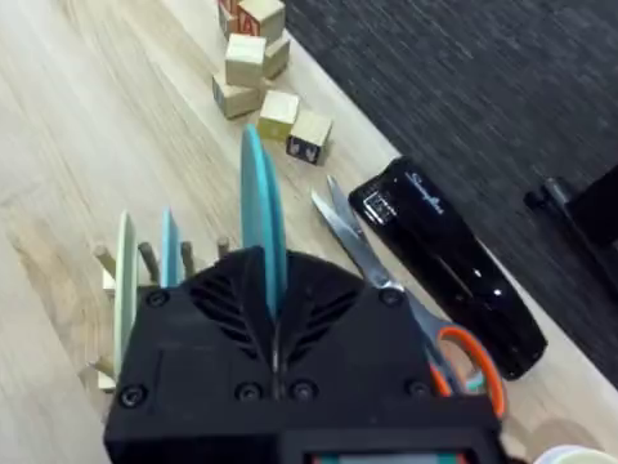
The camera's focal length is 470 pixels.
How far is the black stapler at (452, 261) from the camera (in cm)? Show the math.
True span ~ 16.9 cm
Endpoints: (377, 177), (538, 359)
Apparent span = sqrt((538 - 377)**2 + (359 - 177)**2) = 243 px
Distance = focal length * true span / apparent span = 470 * 16.9 / 243 = 32.7 cm
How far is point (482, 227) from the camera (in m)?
1.390
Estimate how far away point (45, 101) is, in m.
0.422
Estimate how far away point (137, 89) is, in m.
0.434
